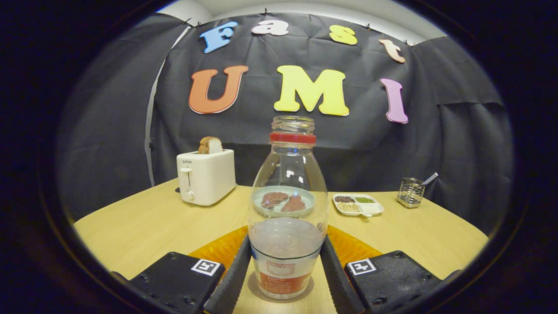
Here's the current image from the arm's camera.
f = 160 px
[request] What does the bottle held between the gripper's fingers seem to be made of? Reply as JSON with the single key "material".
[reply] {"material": "clear plastic"}
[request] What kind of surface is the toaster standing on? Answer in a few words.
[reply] A light wood-coloured tabletop
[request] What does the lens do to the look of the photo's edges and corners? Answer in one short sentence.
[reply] The wide fisheye lens leaves the corners black and makes the edges look curved.
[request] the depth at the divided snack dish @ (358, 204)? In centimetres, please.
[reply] approx. 40.9 centimetres
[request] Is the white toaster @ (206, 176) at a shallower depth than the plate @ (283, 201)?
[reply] no
